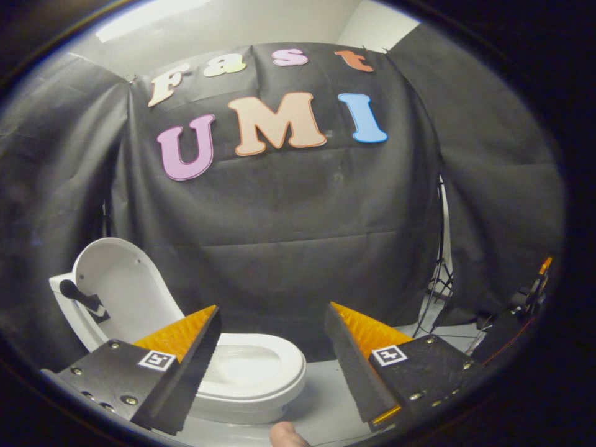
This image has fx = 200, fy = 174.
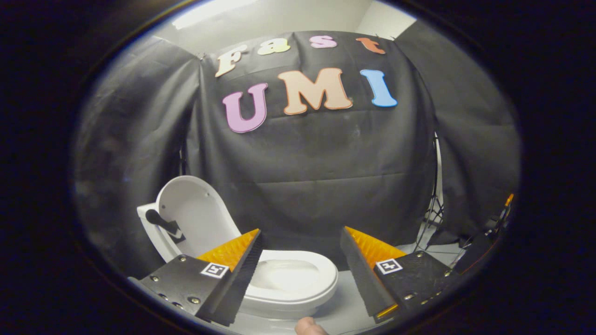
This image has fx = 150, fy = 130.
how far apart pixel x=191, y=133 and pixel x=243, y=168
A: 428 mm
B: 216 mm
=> A
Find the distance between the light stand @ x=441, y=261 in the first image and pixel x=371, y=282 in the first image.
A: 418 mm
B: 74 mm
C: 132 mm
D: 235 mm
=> A
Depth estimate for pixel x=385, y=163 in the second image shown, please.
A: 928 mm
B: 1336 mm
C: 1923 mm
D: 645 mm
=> D
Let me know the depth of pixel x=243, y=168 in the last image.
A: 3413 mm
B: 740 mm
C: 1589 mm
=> B
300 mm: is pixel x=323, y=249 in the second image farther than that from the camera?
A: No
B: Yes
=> B
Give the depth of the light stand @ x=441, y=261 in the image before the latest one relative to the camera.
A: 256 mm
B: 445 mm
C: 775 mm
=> C
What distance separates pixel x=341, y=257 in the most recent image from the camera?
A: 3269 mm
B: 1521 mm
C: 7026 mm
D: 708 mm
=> D
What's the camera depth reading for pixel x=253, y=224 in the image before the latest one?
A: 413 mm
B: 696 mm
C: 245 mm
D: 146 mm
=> B
